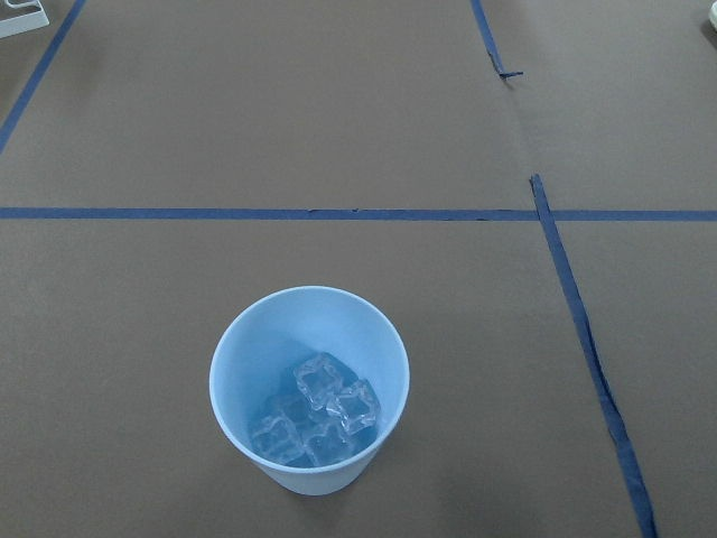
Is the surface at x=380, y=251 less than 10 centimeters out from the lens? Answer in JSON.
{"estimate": false}
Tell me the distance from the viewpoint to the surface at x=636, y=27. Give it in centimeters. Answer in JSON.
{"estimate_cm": 52.8}
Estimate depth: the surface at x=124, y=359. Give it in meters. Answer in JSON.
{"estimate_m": 0.292}
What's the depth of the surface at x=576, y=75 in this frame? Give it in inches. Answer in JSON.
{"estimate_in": 18.6}
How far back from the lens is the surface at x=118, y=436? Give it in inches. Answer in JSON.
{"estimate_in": 10.5}
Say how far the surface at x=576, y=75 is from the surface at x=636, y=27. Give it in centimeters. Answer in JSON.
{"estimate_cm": 12.5}
